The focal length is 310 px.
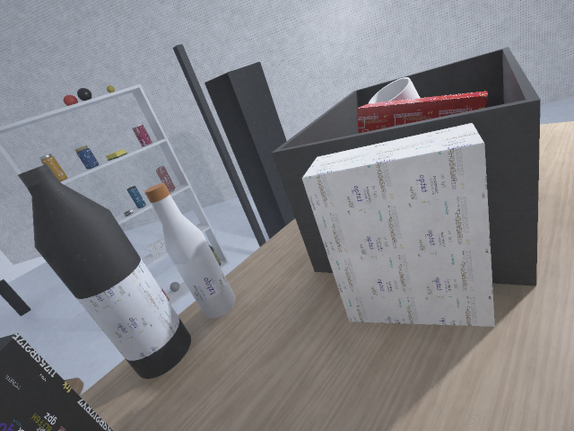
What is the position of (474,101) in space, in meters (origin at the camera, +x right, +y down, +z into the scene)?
(0.245, -0.148, 0.398)

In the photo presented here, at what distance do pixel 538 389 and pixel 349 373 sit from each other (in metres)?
0.172

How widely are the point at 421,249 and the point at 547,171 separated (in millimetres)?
440

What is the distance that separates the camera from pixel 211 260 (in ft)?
1.590

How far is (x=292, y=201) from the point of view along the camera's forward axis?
1.539 feet

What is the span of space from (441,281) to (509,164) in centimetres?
13.8

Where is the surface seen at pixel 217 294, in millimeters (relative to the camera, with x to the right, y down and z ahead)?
(-113, 127, 495)

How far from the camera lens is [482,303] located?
32.7cm

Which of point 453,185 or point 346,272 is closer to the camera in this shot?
point 453,185

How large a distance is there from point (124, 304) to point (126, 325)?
0.030m

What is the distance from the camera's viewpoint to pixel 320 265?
514 millimetres

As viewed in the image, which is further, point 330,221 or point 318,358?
point 318,358

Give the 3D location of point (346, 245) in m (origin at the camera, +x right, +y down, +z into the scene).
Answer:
(0.068, 0.034, 0.346)

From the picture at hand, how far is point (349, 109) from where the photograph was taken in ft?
2.215

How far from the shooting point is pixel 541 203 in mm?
492

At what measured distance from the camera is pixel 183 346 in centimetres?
45.5

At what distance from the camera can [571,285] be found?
1.149ft

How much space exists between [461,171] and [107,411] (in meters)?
0.517

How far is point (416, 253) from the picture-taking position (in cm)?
32.2

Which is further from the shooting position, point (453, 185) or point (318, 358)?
point (318, 358)

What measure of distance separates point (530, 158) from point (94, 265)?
1.592ft

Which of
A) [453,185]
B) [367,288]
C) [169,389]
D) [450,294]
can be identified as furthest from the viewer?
[169,389]

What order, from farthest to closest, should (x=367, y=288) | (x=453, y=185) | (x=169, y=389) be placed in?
(x=169, y=389), (x=367, y=288), (x=453, y=185)
